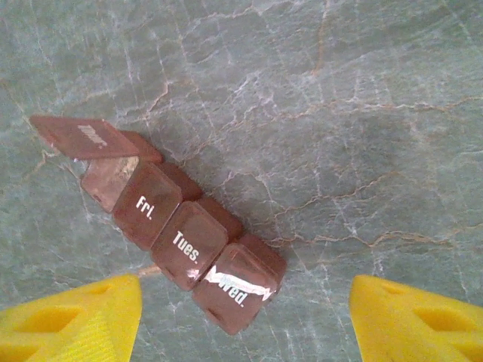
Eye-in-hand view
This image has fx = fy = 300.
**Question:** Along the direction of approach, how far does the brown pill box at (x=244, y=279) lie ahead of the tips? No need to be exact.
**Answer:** Around 0.03 m to go.

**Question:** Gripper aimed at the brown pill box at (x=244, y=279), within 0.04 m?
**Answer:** yes

